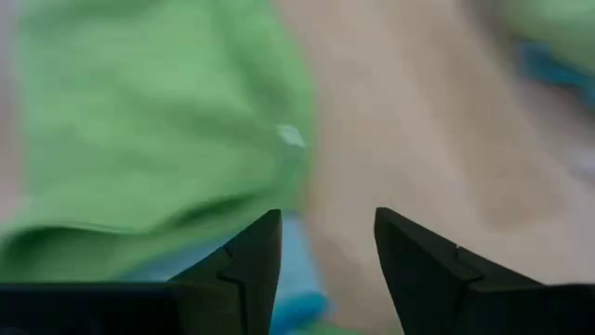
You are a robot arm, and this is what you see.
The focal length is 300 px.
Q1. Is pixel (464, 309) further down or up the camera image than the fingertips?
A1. Down.

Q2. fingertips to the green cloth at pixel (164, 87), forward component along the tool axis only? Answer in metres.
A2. 0.130 metres.

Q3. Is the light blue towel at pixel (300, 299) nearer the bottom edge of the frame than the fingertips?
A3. Yes.

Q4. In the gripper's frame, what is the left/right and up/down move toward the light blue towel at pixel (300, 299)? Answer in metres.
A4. Left: 0.010 metres, down: 0.052 metres.

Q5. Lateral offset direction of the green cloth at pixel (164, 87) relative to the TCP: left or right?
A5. Left.

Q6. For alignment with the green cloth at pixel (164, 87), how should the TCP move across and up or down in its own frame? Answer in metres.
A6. Left: 0.110 metres, up: 0.034 metres.

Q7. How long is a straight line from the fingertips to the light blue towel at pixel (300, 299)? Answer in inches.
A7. 2.2 inches.

